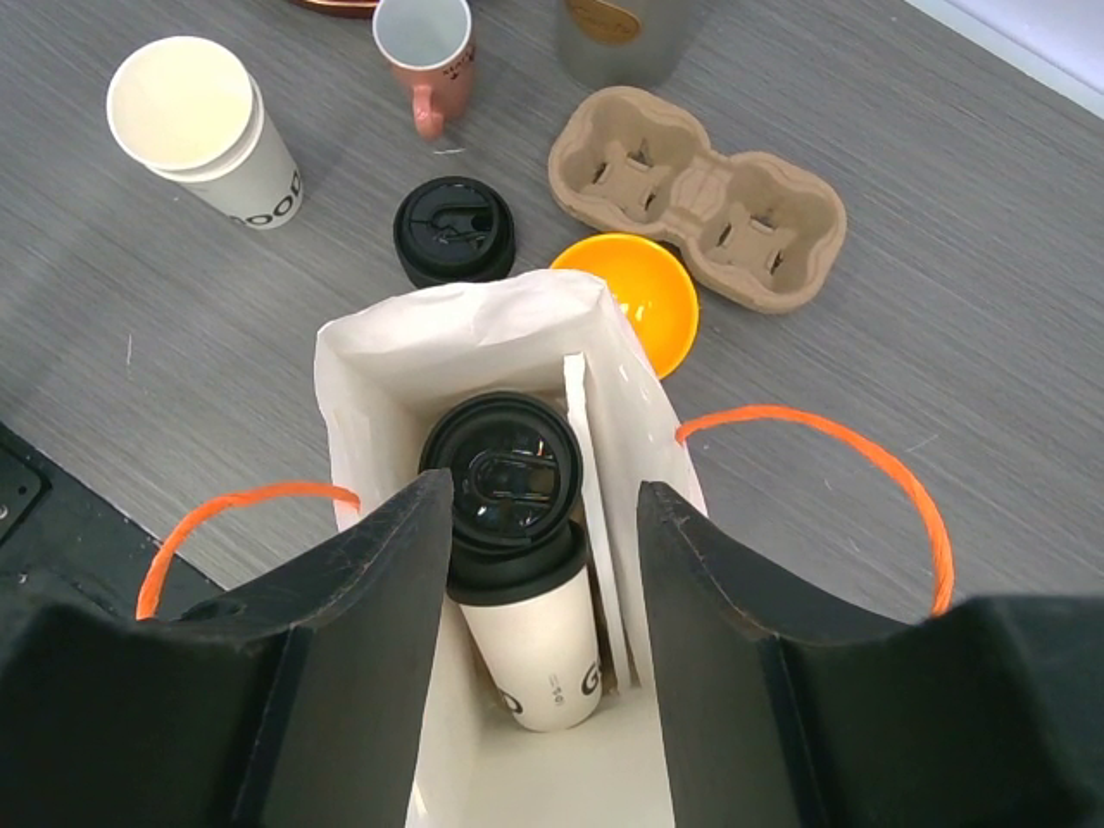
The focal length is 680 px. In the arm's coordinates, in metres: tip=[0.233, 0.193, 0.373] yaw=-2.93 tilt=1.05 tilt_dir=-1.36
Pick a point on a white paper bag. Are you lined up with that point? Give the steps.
White paper bag: at (397, 363)
Going straight down, the gripper lands at: (550, 516)
Gap right in the image ≈ -0.063 m
Gap up in the image ≈ 0.061 m
Image right, in the arm's axes = (cos(yaw), sin(yaw)) = (cos(-2.93), sin(-2.93)) = (-0.978, -0.210)
Image up, in the arm's axes = (-sin(yaw), cos(yaw)) = (0.210, -0.978)
Move = gap right · image right + gap up · image up = -0.063 · (-0.978, -0.210) + 0.061 · (0.210, -0.978) = (0.074, -0.046) m
Target = tip + move = (0.233, 0.193) + (0.074, -0.046) = (0.307, 0.147) m
Distance to move = √(0.074² + (-0.046)²) = 0.087 m
Lined up (within 0.02 m)? 0.087 ≥ 0.02, so no
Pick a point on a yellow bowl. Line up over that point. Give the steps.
Yellow bowl: at (642, 271)
Going straight down, the gripper lands at: (550, 516)
Gap right in the image ≈ 0.064 m
Gap up in the image ≈ 0.177 m
Image right, in the arm's axes = (cos(yaw), sin(yaw)) = (cos(-2.93), sin(-2.93)) = (-0.978, -0.210)
Image up, in the arm's axes = (-sin(yaw), cos(yaw)) = (0.210, -0.978)
Move = gap right · image right + gap up · image up = 0.064 · (-0.978, -0.210) + 0.177 · (0.210, -0.978) = (-0.025, -0.187) m
Target = tip + move = (0.233, 0.193) + (-0.025, -0.187) = (0.208, 0.006) m
Distance to move = √((-0.025)² + (-0.187)²) = 0.189 m
Lined up before moving (within 0.02 m)? 0.189 ≥ 0.02, so no
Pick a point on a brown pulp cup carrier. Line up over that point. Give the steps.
Brown pulp cup carrier: at (756, 225)
Going straight down, the gripper lands at: (550, 516)
Gap right in the image ≈ 0.156 m
Gap up in the image ≈ 0.225 m
Image right, in the arm's axes = (cos(yaw), sin(yaw)) = (cos(-2.93), sin(-2.93)) = (-0.978, -0.210)
Image up, in the arm's axes = (-sin(yaw), cos(yaw)) = (0.210, -0.978)
Move = gap right · image right + gap up · image up = 0.156 · (-0.978, -0.210) + 0.225 · (0.210, -0.978) = (-0.105, -0.253) m
Target = tip + move = (0.233, 0.193) + (-0.105, -0.253) = (0.128, -0.060) m
Distance to move = √((-0.105)² + (-0.253)²) = 0.274 m
Lined up before moving (within 0.02 m)? 0.274 ≥ 0.02, so no
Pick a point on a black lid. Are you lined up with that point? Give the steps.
Black lid: at (454, 225)
Going straight down, the gripper lands at: (550, 516)
Gap right in the image ≈ -0.072 m
Gap up in the image ≈ 0.212 m
Image right, in the arm's axes = (cos(yaw), sin(yaw)) = (cos(-2.93), sin(-2.93)) = (-0.978, -0.210)
Image up, in the arm's axes = (-sin(yaw), cos(yaw)) = (0.210, -0.978)
Move = gap right · image right + gap up · image up = -0.072 · (-0.978, -0.210) + 0.212 · (0.210, -0.978) = (0.115, -0.192) m
Target = tip + move = (0.233, 0.193) + (0.115, -0.192) = (0.348, 0.001) m
Distance to move = √(0.115² + (-0.192)²) = 0.224 m
Lined up (within 0.02 m)? 0.224 ≥ 0.02, so no
